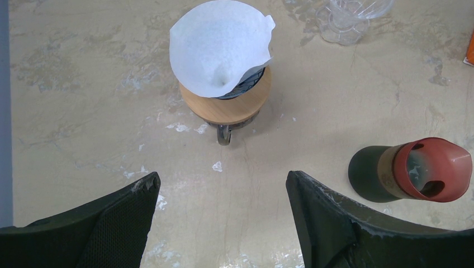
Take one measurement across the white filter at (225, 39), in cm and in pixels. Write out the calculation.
Physical size ≈ 11.0 cm
Edges: (175, 76), (262, 13)
Size in pixels = √((262 - 175)² + (76 - 13)²) = 107 px
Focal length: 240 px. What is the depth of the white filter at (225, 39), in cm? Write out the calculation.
Depth = focal length · physical size / size in pixels = 240 · 11.0 / 107 = 24.7 cm
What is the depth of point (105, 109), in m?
0.41
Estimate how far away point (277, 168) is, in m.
0.39
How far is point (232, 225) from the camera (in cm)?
37.6
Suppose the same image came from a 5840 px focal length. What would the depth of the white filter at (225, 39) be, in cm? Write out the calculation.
Depth = focal length · physical size / size in pixels = 5840 · 11.0 / 107 = 600.4 cm
